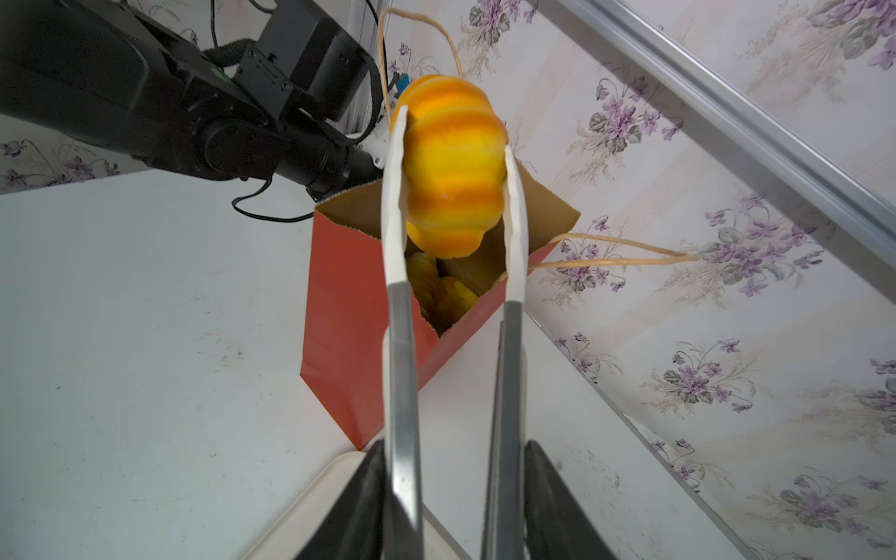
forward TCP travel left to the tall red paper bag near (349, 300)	0.118 metres.
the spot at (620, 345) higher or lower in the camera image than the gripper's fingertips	Higher.
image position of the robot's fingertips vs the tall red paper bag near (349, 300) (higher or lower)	Lower.
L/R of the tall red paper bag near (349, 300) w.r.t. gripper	Left.
